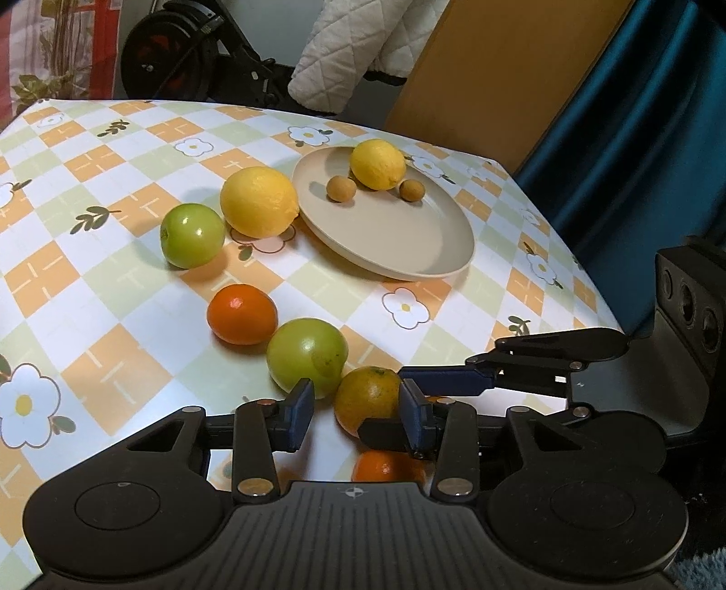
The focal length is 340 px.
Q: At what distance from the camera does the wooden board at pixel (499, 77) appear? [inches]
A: The wooden board at pixel (499, 77) sits about 20.3 inches away.
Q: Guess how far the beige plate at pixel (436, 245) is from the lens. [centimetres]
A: Roughly 34.0 centimetres.
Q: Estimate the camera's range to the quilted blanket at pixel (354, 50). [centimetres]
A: Around 62.0 centimetres.
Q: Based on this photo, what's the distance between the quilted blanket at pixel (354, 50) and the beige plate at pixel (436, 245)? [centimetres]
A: ~60.5 centimetres
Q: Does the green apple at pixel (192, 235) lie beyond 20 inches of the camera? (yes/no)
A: No.
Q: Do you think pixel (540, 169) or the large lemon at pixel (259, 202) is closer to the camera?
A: Closer: the large lemon at pixel (259, 202)
